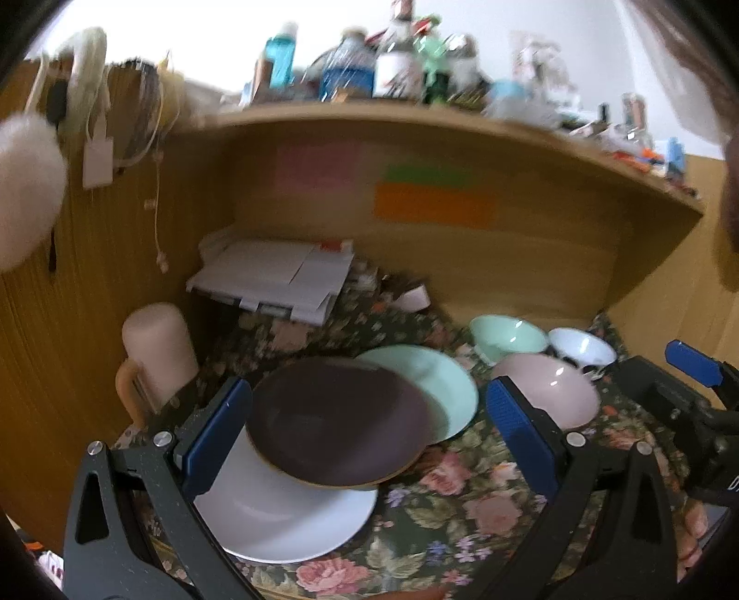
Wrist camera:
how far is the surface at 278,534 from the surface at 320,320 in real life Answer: About 23.4 centimetres
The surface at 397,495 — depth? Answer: About 22.1 centimetres
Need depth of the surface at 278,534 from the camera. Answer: About 17.2 centimetres
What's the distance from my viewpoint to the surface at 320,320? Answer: About 32.1 centimetres
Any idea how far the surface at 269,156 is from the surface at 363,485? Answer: About 49.5 centimetres
